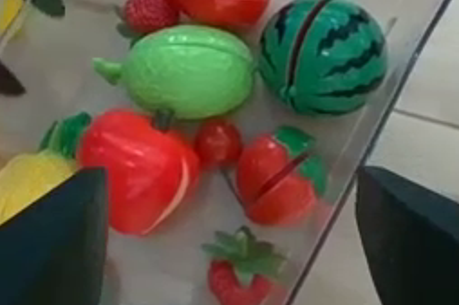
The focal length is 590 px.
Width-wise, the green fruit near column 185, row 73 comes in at 4.4 cm.
